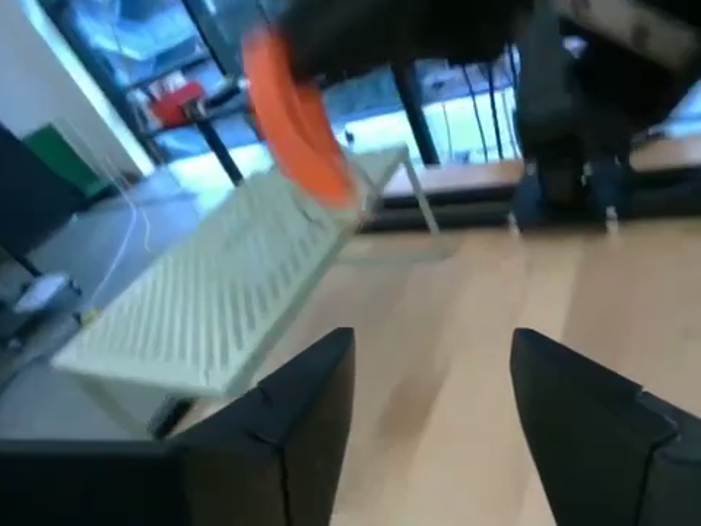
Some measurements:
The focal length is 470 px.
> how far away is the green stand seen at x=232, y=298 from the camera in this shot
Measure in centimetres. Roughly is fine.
Roughly 39 centimetres from the viewpoint.
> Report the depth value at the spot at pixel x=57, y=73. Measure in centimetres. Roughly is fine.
It's 443 centimetres away.
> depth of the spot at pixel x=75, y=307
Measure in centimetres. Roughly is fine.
About 315 centimetres.
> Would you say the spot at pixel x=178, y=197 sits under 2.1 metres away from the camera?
No
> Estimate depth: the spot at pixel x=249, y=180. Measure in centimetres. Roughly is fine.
Approximately 61 centimetres.
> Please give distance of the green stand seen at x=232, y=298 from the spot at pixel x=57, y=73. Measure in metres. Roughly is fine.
~5.06 metres
